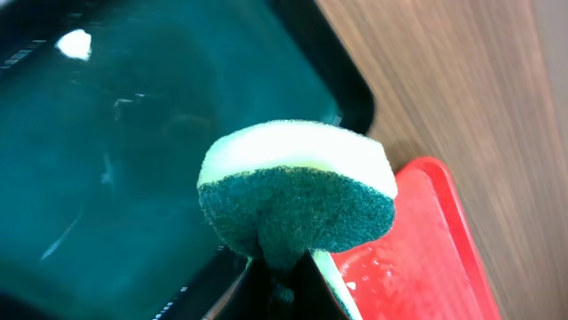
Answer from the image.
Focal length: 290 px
Which is further into the scene, the point at (177, 198) or the point at (240, 199)?
=> point at (177, 198)
Where along the depth axis is the point at (271, 14), counting from the camera in cm? Number only.
=> 21.1
Give the depth of the point at (59, 196) relative to the camera. (in cm) Number only.
=> 17.4
The point at (145, 100) is less than 40 centimeters from camera, true?
=> yes
depth from camera for the point at (35, 194)
(in cm) Number only.
=> 16.9
